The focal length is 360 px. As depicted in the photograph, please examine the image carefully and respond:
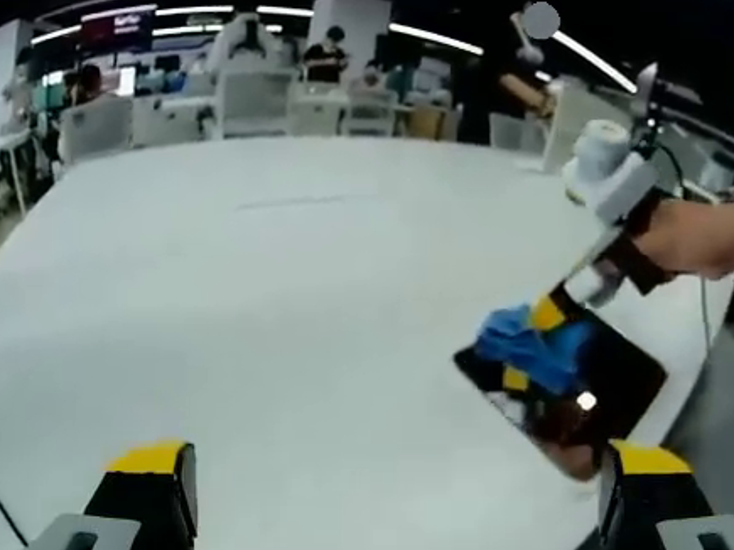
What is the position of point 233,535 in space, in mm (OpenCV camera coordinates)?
(-81, 150, 157)

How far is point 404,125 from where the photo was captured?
4027mm

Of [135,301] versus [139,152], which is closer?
[135,301]

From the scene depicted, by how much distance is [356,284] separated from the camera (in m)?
0.398

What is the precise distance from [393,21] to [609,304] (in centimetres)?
512.5

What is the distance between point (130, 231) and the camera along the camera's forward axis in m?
0.459

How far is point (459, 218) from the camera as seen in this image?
2.059 ft

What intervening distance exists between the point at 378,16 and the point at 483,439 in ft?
17.290

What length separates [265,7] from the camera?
148.45 inches

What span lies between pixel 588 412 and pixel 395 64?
16.868 ft

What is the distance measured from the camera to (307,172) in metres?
0.766

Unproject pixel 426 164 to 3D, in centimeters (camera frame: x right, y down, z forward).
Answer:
(16.6, -31.8, 98.3)

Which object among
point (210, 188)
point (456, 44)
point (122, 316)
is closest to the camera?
point (122, 316)

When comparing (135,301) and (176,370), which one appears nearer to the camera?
(176,370)

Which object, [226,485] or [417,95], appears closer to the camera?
[226,485]

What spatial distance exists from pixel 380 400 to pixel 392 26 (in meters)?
5.256

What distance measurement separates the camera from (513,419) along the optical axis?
0.248 meters

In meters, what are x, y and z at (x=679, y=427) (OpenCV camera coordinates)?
(0.314, 0.152, 0.232)

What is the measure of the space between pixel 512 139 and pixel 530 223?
124.1 cm

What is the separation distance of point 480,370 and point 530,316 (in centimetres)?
7.1

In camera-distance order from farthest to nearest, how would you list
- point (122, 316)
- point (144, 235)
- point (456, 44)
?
point (456, 44) → point (144, 235) → point (122, 316)

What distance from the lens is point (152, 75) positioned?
314.5 centimetres

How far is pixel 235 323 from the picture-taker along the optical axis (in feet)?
1.048
